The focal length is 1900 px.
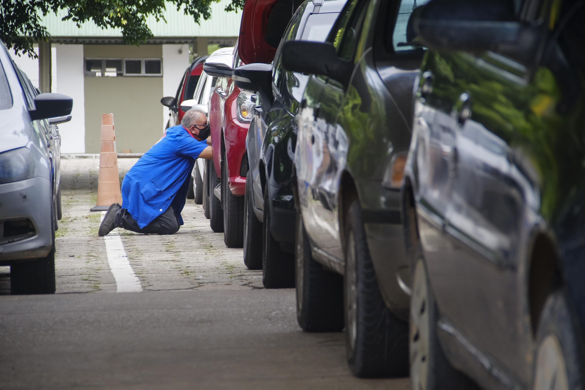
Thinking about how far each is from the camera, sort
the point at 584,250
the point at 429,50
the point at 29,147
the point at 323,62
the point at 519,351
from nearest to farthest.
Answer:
the point at 584,250
the point at 519,351
the point at 429,50
the point at 323,62
the point at 29,147

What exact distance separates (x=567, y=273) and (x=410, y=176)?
2699mm

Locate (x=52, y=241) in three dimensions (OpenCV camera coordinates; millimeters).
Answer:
(-1493, 292, 11820)

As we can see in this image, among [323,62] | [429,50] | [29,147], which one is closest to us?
[429,50]

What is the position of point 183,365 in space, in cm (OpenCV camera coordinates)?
(-48, 76, 842)

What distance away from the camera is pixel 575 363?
3543 mm

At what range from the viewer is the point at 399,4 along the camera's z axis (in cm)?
865

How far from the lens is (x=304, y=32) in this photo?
13711mm

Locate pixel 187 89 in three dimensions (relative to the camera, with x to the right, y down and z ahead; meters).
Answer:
(-1.79, -1.80, 32.44)

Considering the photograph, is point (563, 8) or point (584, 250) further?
point (563, 8)

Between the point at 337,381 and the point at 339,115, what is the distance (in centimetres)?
124

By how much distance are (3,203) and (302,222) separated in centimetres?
212

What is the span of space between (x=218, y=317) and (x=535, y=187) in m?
6.79

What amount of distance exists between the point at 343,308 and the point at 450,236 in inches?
183

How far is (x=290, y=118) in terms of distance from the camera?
12.2 meters

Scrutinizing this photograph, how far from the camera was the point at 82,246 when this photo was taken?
63.0 feet

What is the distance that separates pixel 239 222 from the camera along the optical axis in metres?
18.1

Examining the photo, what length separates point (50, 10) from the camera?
181ft

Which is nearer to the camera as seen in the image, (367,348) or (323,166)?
(367,348)

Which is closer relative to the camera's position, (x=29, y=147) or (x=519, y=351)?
(x=519, y=351)

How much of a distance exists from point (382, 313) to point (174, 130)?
1409cm

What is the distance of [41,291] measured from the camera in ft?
41.3

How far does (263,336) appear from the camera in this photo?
970 centimetres
